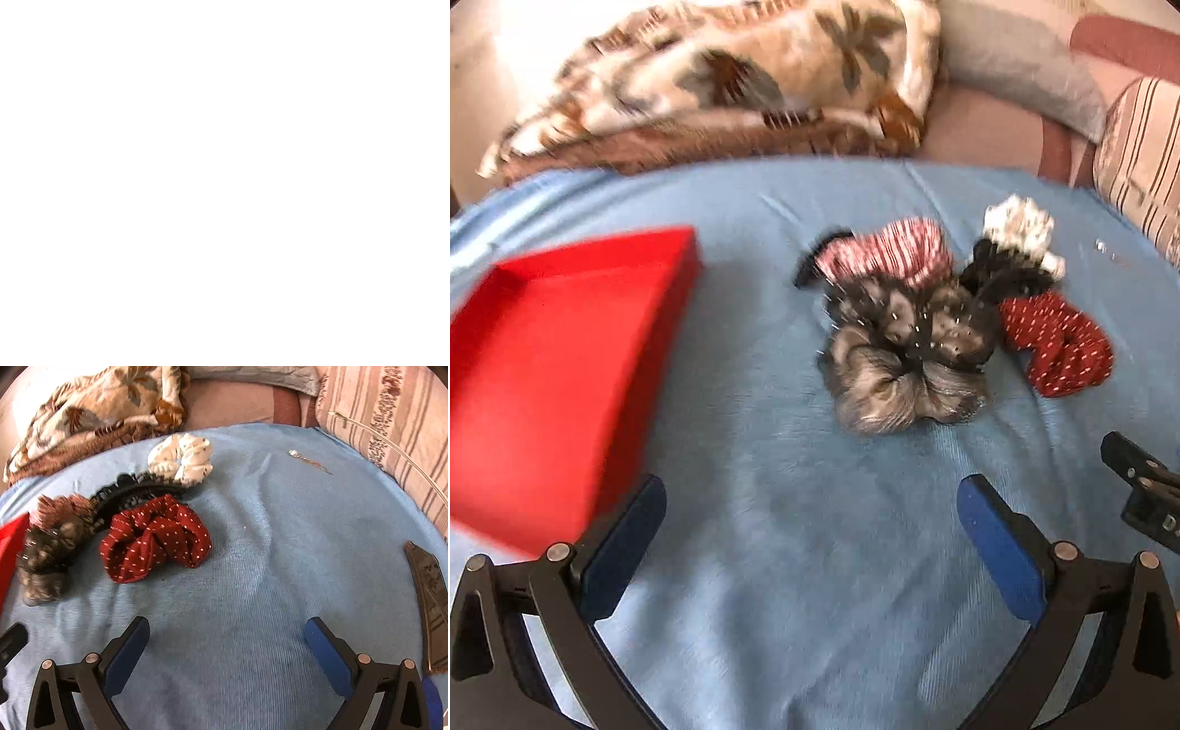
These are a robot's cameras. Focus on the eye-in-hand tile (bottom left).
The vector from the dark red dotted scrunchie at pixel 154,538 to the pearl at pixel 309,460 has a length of 29.2 cm.
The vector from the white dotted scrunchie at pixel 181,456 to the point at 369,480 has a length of 32.6 cm.
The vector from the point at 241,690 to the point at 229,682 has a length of 0.9 cm.
